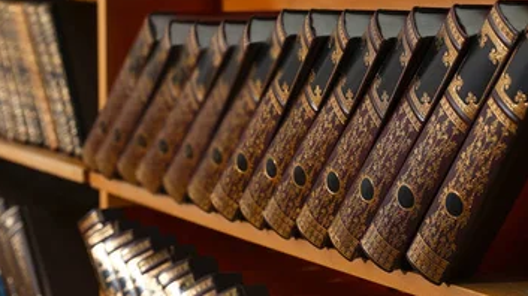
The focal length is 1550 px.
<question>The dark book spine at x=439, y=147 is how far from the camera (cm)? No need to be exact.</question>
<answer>The camera is 155 cm from the dark book spine at x=439, y=147.</answer>
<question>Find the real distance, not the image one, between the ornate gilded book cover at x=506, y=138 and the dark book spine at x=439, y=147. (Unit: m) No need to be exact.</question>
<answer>Roughly 0.09 m in a straight line.</answer>
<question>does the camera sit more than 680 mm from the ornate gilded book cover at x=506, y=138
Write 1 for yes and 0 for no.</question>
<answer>1</answer>
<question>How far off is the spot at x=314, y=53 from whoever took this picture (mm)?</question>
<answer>Roughly 1740 mm.</answer>
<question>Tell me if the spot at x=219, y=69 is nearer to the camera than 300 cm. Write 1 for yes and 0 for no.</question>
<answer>1</answer>
